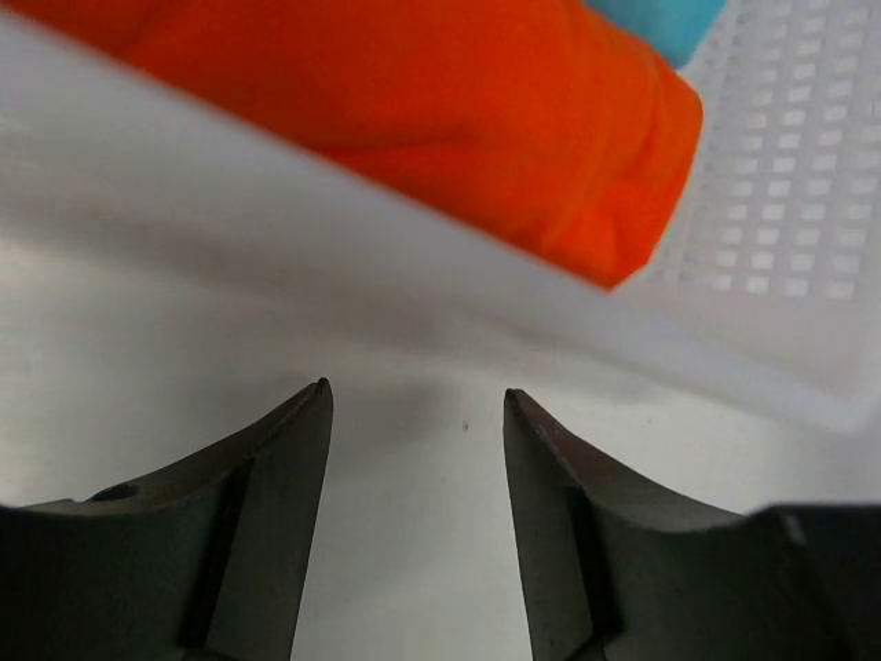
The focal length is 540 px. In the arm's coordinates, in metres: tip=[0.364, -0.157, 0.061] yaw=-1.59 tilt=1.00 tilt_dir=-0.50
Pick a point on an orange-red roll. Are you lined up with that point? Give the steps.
Orange-red roll: pixel (454, 124)
Spot straight below the gripper: (342, 379)
Error right in the picture ≈ 0.006 m
Error up in the picture ≈ 0.073 m
Picture right, in the arm's axes = (cos(yaw), sin(yaw)) = (cos(-1.59), sin(-1.59)) = (-0.019, -1.000)
Picture up, in the arm's axes = (-sin(yaw), cos(yaw)) = (1.000, -0.019)
Move = error right × picture right + error up × picture up = 0.006 × (-0.019, -1.000) + 0.073 × (1.000, -0.019) = (0.073, -0.007) m
New position = tip + move = (0.364, -0.157) + (0.073, -0.007) = (0.437, -0.164) m
Length of the move = √(0.073² + (-0.007)²) = 0.073 m
Lined up (within 0.02 m)? 0.073 ≥ 0.02, so no
